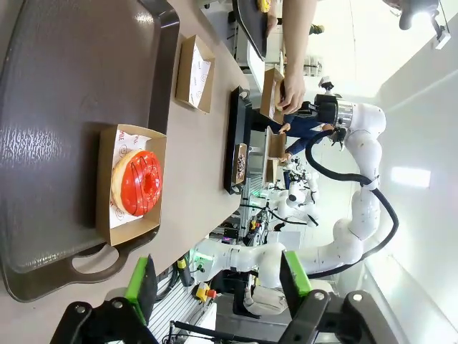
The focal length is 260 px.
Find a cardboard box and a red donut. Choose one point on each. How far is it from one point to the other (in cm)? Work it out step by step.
Cardboard box: at (240, 148), depth ≈ 96.7 cm
Red donut: at (136, 179), depth ≈ 32.4 cm
Difference across the image ≈ 20.7 cm
Depth difference = 96.7 - 32.4 = 64.3 cm
Straight-line distance = √(difference across the image² + depth difference²) = √(20.7² + 64.3²) = 67.5 cm
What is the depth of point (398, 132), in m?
2.967
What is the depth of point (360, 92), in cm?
388.4
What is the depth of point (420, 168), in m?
2.372
